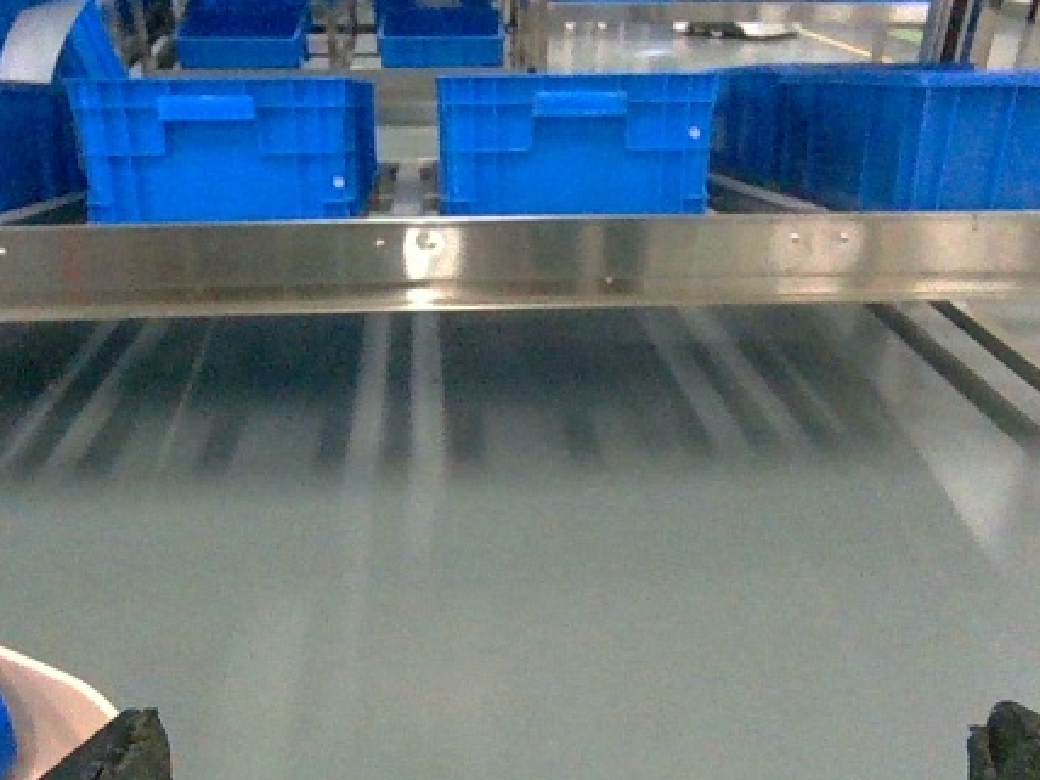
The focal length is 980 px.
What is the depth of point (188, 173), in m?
1.12
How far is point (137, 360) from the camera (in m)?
1.70
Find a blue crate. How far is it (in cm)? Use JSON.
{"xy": [530, 142], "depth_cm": 109.8}
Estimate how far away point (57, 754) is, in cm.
25.9
